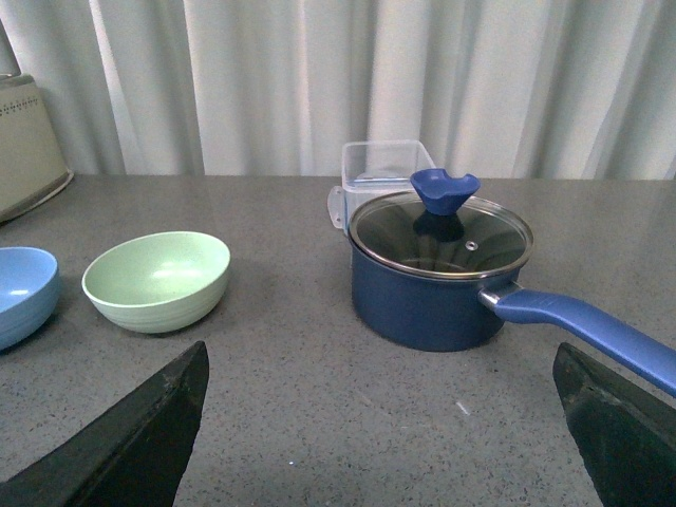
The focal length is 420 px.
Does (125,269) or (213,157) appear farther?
(213,157)

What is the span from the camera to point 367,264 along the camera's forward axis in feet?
1.22

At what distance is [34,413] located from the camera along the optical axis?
0.33m

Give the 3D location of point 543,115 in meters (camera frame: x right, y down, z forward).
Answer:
(0.365, -0.255, 0.744)

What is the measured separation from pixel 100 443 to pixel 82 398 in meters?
0.33

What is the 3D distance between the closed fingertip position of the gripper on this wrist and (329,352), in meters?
0.29

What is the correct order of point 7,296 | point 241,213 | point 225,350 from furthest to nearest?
point 241,213
point 7,296
point 225,350

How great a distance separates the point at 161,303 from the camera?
0.35 metres

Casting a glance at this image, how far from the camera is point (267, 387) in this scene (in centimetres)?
34.9

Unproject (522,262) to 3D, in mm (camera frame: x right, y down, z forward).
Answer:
(153, 3, 349)

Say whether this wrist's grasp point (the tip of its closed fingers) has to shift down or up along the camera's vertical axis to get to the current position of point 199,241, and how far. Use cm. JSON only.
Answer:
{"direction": "up", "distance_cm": 4.1}

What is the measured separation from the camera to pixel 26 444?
30.3 cm

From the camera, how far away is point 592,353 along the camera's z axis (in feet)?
1.25

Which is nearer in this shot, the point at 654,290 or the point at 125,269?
the point at 125,269

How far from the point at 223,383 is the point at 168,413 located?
0.949ft

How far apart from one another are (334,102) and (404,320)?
0.47m

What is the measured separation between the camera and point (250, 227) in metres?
0.61

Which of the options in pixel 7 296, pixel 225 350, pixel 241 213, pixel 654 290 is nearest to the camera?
pixel 225 350

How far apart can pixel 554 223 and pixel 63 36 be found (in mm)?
839

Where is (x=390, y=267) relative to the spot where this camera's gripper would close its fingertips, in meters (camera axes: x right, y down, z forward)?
(0.035, -0.015, 0.248)

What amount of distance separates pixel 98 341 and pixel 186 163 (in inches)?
19.19

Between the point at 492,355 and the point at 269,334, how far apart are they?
208 millimetres

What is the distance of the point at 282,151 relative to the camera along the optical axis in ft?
2.56

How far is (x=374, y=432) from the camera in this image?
31.1 centimetres

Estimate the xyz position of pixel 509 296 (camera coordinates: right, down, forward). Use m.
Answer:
(0.136, 0.030, 0.332)

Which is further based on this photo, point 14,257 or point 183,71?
point 183,71

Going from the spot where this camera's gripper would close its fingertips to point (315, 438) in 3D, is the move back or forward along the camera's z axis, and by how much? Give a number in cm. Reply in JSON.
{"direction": "forward", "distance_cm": 20.6}
